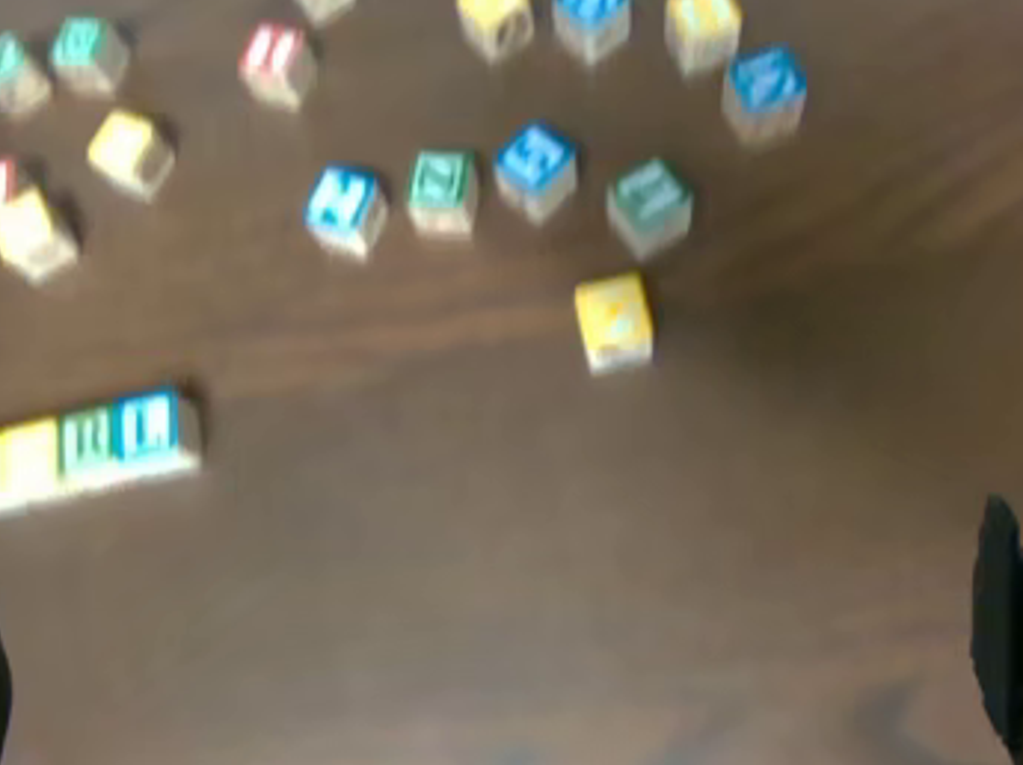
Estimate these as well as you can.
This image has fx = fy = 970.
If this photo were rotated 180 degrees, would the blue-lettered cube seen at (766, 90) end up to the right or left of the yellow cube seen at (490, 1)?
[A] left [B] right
A
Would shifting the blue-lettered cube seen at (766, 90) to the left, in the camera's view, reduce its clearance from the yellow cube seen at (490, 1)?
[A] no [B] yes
B
